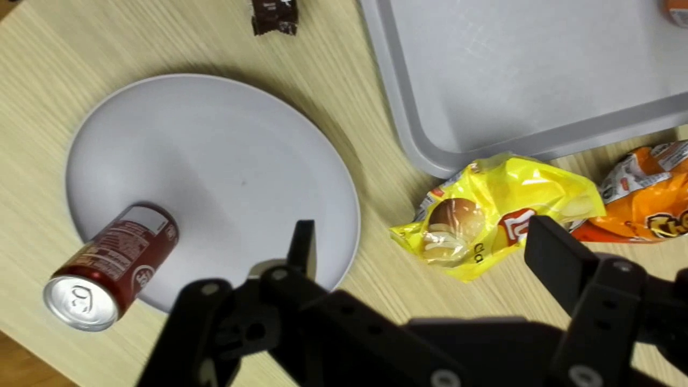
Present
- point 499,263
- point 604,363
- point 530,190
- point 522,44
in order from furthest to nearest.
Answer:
point 499,263
point 522,44
point 530,190
point 604,363

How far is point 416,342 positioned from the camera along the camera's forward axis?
7.7 cm

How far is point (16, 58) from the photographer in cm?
31.1

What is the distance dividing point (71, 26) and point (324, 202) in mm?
242

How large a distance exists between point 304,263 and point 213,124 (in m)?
0.240

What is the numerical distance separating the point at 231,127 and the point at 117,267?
0.138 meters

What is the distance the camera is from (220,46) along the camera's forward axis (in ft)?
1.001

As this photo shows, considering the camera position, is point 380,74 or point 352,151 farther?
point 352,151

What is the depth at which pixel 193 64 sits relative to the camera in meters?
0.311

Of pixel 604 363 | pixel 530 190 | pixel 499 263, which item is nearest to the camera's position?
pixel 604 363

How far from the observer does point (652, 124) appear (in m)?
0.308

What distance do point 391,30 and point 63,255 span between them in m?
0.386

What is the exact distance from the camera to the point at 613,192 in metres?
0.318

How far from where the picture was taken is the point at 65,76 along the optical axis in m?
0.317

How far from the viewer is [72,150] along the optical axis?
0.331 meters

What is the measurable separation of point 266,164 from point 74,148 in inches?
6.26

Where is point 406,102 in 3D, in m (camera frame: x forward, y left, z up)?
(0.309, -0.046, 0.068)

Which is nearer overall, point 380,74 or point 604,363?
point 604,363

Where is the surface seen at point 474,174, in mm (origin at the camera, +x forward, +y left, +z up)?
(312, -101, 12)

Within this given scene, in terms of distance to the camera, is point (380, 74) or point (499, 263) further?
point (499, 263)

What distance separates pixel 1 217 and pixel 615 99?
561mm

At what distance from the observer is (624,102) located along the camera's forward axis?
12.39 inches

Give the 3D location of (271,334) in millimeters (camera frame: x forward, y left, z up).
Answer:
(107, 21, -40)
